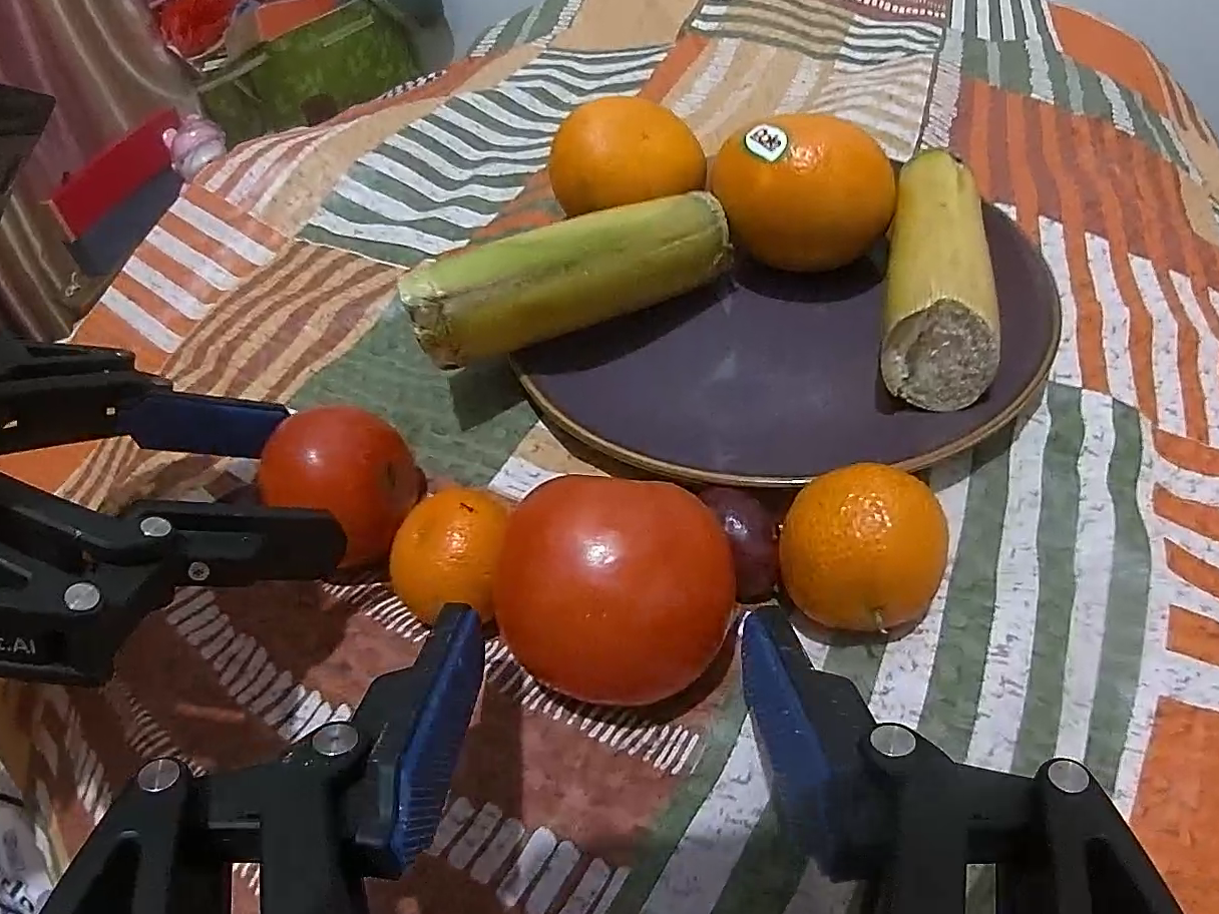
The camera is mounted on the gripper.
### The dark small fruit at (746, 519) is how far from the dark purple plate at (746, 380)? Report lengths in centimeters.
approx 6.0 cm

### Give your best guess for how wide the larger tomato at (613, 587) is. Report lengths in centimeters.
About 4.6 cm.

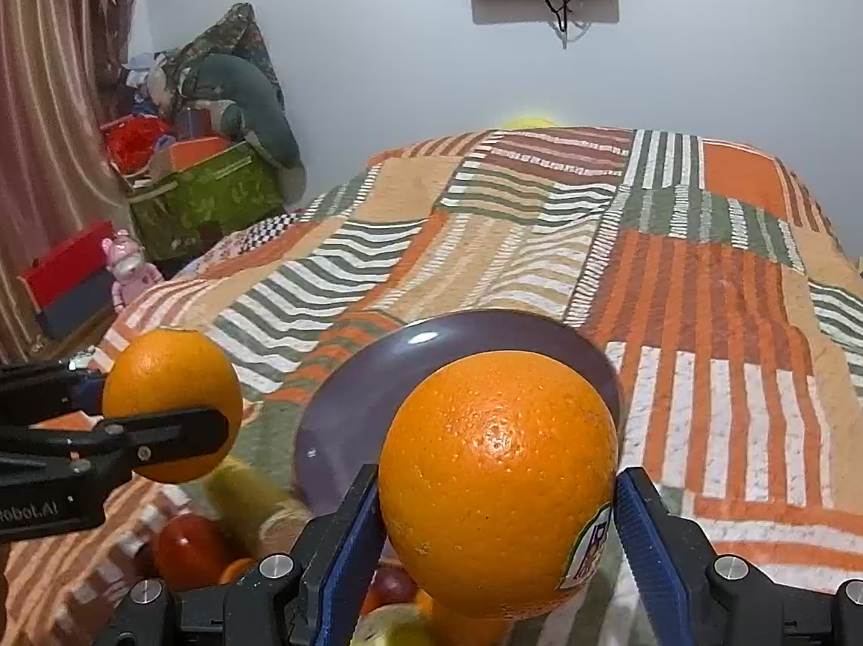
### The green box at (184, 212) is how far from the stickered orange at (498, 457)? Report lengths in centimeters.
approx 159.0 cm

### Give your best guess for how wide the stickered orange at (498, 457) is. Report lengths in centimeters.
About 5.3 cm.

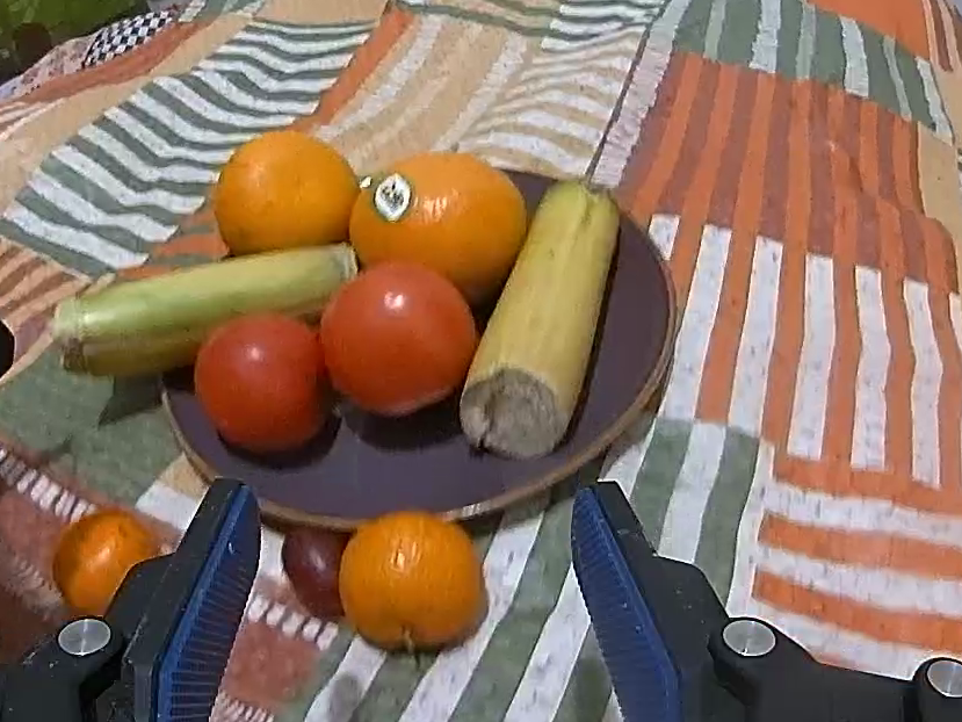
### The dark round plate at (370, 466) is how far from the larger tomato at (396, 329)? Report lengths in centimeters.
approx 4.7 cm

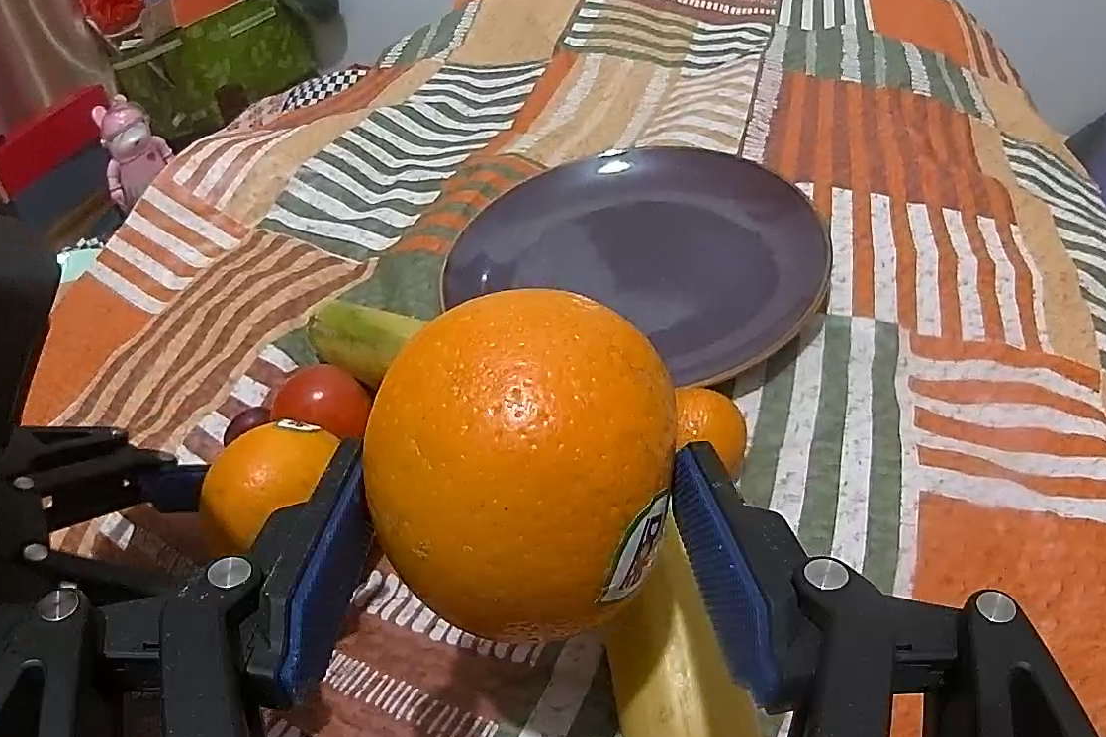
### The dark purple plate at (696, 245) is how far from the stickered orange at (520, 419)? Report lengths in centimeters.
approx 23.7 cm

